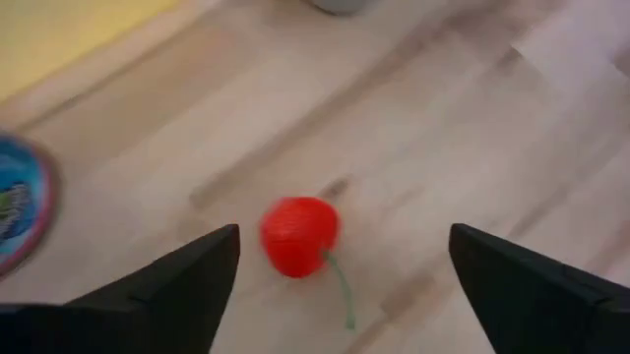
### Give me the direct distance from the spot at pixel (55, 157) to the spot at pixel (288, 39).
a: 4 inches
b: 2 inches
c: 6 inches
c

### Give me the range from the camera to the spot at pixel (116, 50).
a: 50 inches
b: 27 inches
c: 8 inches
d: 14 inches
c

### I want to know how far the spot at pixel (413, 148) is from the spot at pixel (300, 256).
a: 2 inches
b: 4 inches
b

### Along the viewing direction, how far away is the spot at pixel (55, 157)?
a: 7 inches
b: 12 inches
a

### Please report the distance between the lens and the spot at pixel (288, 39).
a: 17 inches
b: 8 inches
b

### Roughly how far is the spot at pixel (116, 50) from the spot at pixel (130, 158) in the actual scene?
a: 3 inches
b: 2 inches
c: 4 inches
a

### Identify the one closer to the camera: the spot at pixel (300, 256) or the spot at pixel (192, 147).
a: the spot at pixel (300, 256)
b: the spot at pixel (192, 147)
a

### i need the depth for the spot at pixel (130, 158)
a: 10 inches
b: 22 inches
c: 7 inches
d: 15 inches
c

